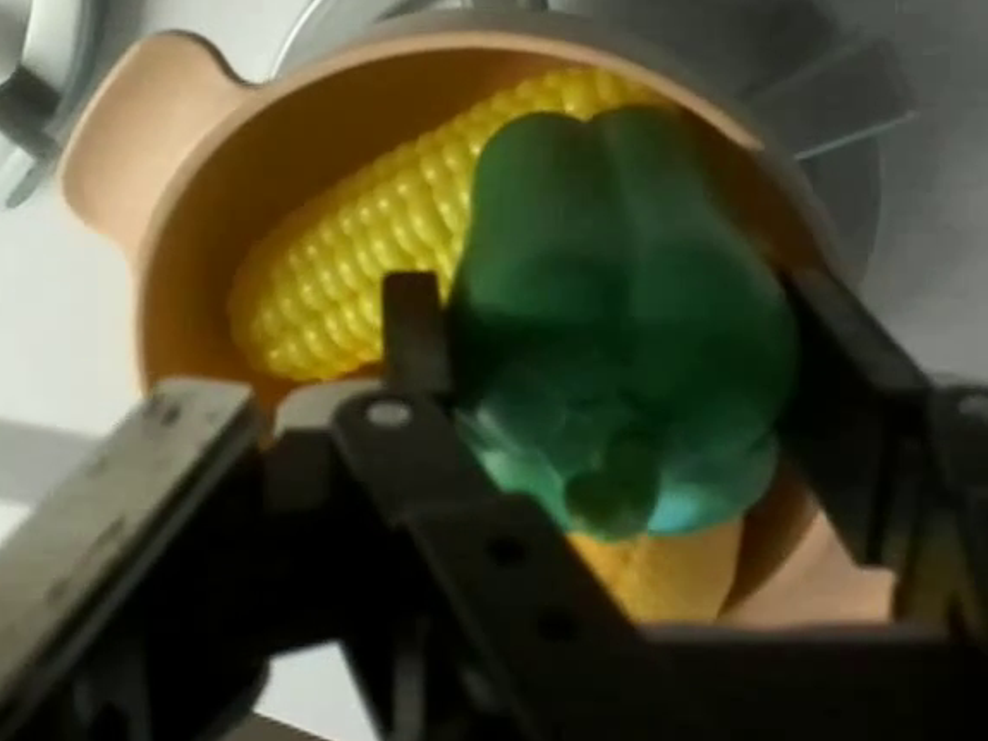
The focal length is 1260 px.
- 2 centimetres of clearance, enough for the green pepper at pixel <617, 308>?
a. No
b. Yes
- a
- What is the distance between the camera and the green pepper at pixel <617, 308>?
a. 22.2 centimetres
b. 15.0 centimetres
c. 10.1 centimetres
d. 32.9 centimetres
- b
